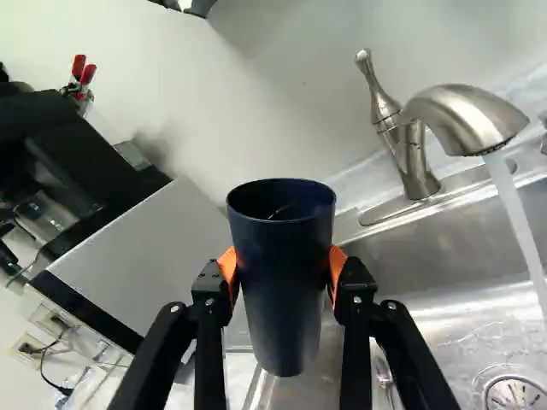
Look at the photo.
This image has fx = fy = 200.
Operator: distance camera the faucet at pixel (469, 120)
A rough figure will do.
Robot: 15 centimeters
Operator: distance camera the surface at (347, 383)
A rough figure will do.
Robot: 8 centimeters
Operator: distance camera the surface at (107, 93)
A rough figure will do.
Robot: 57 centimeters
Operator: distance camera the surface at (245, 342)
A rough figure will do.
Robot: 39 centimeters
